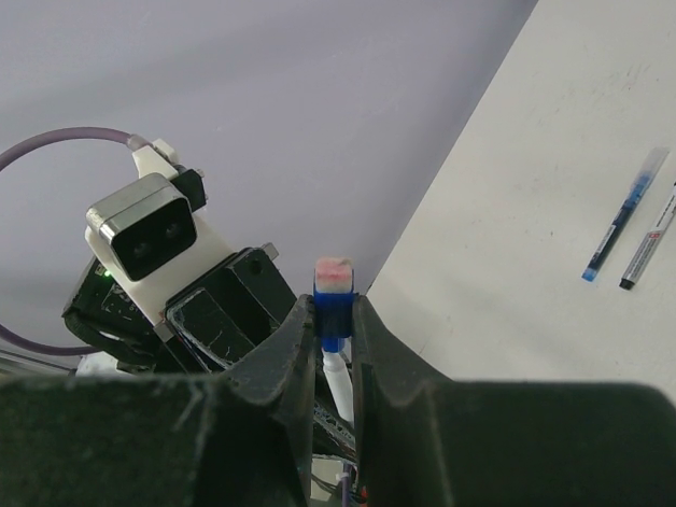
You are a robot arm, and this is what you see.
Relative to the camera, the surface at (572, 151) sits at a depth of 48.9 centimeters.
In this image, the depth of the surface at (496, 198) is roughly 56.6 centimeters.
From the viewpoint of this photo, the surface at (19, 112) is 59.7 centimeters away.
From the viewpoint of this photo, the surface at (95, 281) is 26.2 centimeters away.
Of the two, the surface at (335, 36) and the surface at (164, 322), the farther is the surface at (335, 36).
The estimated depth of the surface at (313, 212) from the camera is 76.8 centimeters.
